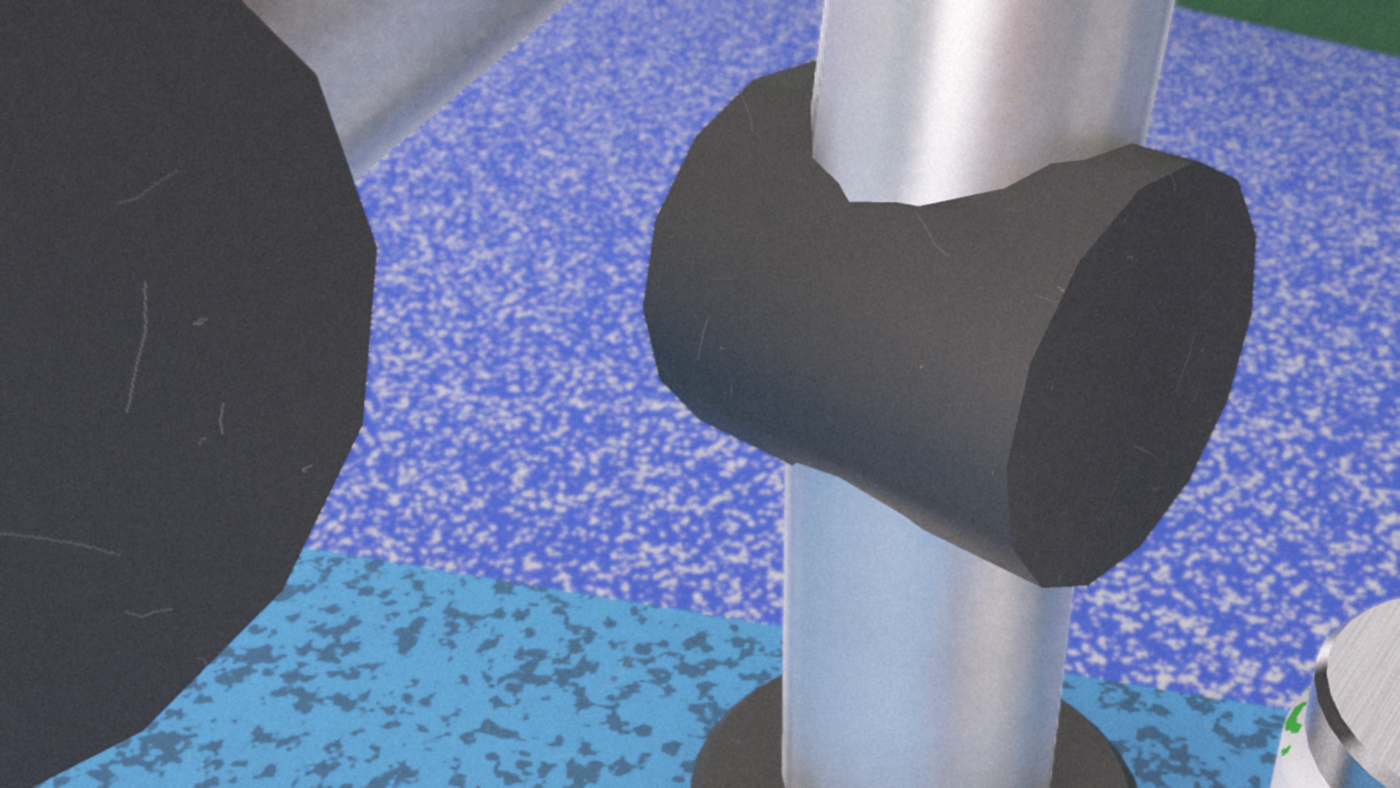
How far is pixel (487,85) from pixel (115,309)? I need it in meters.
3.4 m
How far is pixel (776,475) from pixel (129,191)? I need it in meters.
1.9 m
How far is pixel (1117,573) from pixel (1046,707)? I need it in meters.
1.5 m
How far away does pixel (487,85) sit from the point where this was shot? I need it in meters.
3.5 m
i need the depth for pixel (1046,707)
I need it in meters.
0.4 m
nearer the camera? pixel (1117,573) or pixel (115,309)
pixel (115,309)
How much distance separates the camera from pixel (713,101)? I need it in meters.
3.3 m
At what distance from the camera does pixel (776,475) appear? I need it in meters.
2.0 m
